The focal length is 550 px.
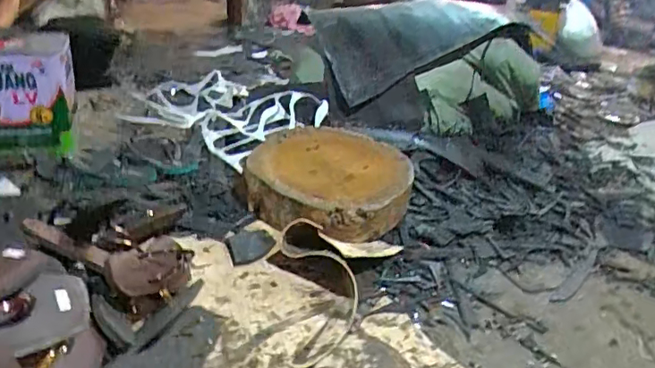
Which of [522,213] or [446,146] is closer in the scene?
[522,213]

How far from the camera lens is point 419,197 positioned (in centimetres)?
125.3

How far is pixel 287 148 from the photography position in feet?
4.24

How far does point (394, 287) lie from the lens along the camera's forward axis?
38.74 inches

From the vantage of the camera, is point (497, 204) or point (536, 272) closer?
point (536, 272)

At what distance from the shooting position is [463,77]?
155.1cm

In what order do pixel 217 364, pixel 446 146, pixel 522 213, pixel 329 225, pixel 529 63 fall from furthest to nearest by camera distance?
pixel 529 63 > pixel 446 146 > pixel 522 213 > pixel 329 225 > pixel 217 364

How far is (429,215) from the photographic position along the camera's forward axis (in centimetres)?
120.4

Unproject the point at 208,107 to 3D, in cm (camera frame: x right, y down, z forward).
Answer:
(-37.0, -23.7, 170.7)

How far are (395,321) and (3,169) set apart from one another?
927mm

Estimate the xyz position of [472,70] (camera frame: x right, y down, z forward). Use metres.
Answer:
(0.410, -0.322, 1.554)

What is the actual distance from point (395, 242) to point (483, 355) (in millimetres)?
292

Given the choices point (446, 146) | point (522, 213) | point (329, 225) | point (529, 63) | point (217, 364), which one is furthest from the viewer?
point (529, 63)

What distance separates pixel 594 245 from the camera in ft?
3.86

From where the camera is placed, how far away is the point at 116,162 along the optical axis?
1292 millimetres

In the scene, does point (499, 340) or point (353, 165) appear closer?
point (499, 340)

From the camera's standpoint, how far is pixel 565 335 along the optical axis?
36.14 inches

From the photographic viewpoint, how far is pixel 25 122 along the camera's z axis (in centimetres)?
128.8

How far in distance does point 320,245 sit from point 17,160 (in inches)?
29.38

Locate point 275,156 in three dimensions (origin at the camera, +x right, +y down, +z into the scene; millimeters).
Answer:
(-120, -63, 1268)

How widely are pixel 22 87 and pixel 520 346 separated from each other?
116.0 cm

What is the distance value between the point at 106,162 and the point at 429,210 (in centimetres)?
73.7

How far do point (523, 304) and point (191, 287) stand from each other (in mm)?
581
